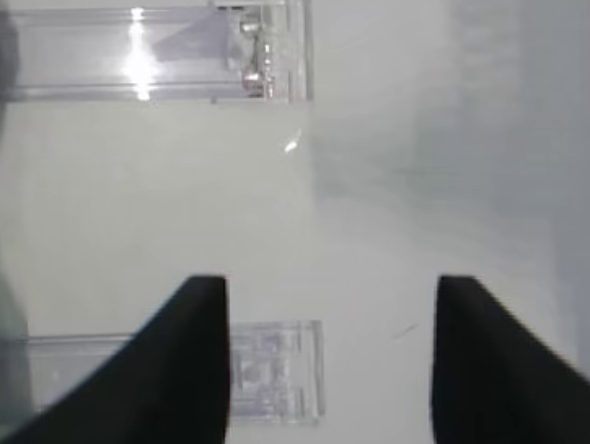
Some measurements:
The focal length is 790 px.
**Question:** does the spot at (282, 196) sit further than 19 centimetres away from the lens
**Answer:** Yes

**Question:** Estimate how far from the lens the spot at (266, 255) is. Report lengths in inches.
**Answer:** Approximately 12.2 inches.

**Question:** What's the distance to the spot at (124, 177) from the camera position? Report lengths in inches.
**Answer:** Maybe 12.1 inches.

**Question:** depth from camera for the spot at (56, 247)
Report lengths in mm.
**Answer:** 314 millimetres from the camera.

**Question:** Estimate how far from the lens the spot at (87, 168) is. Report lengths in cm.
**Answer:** Its depth is about 30.7 centimetres.

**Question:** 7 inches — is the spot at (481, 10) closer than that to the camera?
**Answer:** No

